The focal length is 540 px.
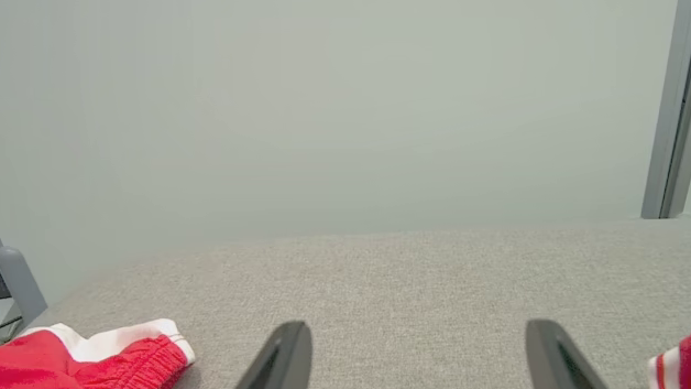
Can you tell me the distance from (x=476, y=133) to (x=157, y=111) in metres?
0.42

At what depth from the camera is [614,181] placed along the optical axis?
0.73m

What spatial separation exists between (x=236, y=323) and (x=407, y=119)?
44.2 cm

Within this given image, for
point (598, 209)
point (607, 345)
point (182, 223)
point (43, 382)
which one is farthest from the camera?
point (182, 223)

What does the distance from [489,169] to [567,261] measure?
0.37 metres

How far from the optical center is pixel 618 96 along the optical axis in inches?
27.09

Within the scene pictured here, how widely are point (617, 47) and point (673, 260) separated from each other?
0.39 meters

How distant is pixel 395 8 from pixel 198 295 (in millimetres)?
441

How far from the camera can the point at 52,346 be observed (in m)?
0.34

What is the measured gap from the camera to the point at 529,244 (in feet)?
1.42

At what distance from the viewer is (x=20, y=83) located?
79.3 cm

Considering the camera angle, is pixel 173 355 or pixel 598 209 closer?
pixel 173 355

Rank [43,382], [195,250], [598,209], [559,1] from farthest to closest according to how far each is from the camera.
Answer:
[598,209], [559,1], [195,250], [43,382]

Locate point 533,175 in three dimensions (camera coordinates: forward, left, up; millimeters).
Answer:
(741, -261, 28)

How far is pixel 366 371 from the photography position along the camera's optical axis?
0.29 metres

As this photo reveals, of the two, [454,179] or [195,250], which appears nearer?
[195,250]

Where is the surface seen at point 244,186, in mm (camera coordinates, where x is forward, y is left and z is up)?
(807, 140, 7)

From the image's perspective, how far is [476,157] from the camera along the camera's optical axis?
74.3 cm

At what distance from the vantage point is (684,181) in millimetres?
720

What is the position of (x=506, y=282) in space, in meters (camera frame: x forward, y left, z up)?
(0.368, -0.114, -0.061)

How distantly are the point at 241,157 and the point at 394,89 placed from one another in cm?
23.0

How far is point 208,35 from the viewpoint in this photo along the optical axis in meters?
0.74
